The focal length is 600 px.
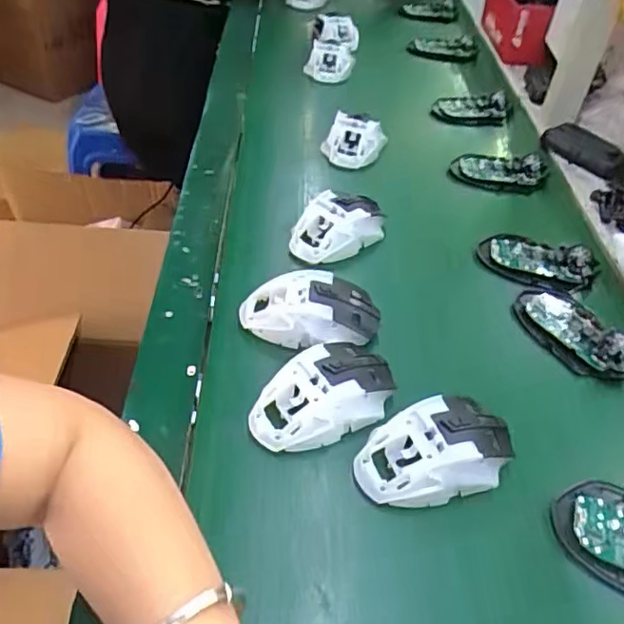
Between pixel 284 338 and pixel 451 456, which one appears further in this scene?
pixel 284 338

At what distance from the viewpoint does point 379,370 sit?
1.510 ft

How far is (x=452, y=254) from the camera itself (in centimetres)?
76.9

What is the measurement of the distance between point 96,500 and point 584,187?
2.118 ft

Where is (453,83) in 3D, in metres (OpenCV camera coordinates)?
(0.246, -0.399, 1.042)

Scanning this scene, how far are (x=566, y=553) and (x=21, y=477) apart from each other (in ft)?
1.076

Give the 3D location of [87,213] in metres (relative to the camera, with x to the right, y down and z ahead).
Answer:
(-0.473, -0.207, 1.256)

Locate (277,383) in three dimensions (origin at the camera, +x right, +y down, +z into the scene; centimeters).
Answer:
(-2.5, 5.2, 42.9)

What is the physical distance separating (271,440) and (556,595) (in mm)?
207

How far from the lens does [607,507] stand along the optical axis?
406 mm

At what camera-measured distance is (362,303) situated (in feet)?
1.645

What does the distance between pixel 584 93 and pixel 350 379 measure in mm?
599

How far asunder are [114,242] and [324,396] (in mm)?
612

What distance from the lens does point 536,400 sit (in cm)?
54.8

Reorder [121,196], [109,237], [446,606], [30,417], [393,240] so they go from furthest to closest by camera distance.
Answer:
[121,196] > [109,237] > [393,240] > [446,606] > [30,417]

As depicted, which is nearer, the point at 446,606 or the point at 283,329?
the point at 446,606

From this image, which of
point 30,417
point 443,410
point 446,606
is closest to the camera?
point 30,417

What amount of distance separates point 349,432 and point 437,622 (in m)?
0.135

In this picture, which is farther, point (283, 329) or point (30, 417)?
point (283, 329)

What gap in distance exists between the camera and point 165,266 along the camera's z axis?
1.811 feet

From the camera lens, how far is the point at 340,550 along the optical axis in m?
0.379

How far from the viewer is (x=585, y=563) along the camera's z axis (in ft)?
1.256

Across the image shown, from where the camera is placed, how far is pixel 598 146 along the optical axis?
73.0 centimetres
